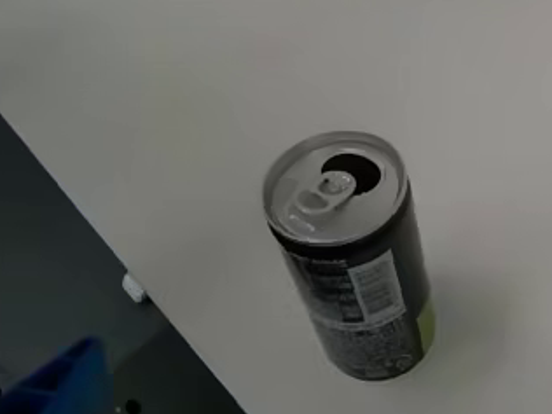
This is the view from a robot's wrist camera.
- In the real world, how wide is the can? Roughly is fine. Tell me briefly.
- 50mm wide.
